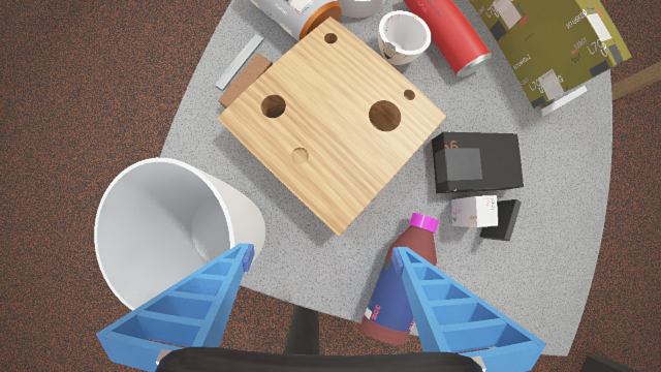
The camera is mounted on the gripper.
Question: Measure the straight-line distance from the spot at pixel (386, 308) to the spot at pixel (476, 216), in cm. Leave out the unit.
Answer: 12.6

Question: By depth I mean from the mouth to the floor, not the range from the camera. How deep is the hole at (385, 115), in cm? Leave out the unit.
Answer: 4.4

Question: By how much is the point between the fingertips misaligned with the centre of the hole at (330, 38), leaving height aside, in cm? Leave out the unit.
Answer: 20.3

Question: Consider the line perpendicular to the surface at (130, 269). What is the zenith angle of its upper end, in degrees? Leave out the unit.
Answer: 89

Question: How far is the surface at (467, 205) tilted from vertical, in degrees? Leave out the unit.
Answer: 0

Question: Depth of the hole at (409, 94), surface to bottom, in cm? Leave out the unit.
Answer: 1.2

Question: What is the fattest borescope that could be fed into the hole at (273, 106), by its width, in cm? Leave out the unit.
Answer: 2.5

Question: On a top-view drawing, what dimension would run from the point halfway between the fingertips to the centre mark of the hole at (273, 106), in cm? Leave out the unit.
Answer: 13.2

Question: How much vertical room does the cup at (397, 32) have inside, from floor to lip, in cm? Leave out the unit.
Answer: 4.7

